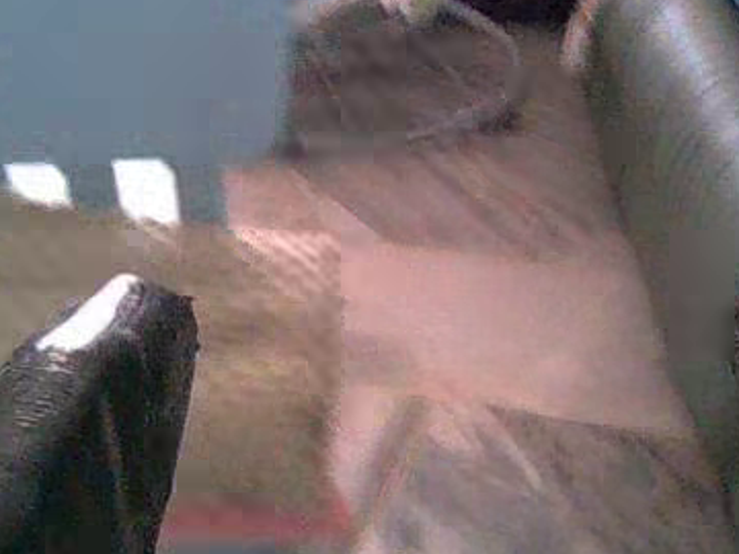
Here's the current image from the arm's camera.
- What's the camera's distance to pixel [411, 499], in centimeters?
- about 102 cm
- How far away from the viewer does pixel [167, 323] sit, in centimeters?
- about 9 cm
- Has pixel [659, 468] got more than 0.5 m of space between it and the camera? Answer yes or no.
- yes
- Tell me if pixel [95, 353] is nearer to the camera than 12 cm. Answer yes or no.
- yes
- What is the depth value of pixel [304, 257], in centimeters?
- about 73 cm
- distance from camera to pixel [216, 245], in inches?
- about 28 in
